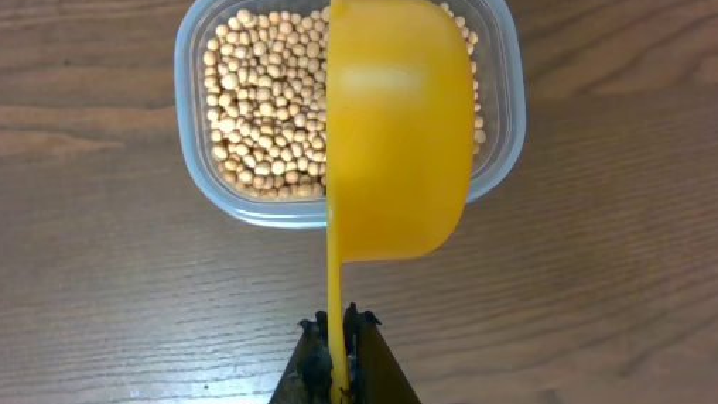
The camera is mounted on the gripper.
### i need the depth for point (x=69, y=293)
26.0 centimetres

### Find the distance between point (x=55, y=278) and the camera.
25.9 centimetres

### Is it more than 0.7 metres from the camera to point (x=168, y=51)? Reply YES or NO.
NO

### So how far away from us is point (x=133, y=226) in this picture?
26.5 centimetres

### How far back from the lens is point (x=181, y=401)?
26.8 centimetres

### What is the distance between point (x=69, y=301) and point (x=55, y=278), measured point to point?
1.6 centimetres

